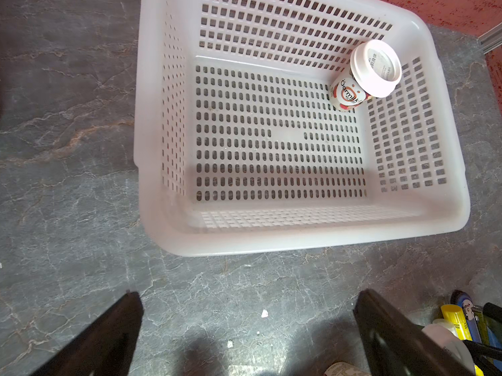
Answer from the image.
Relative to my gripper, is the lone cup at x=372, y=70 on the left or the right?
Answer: right
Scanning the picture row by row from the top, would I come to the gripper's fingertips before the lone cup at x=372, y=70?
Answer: no
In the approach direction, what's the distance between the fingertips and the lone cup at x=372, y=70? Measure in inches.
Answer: about 9 inches
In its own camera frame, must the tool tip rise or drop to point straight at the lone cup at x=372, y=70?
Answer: up
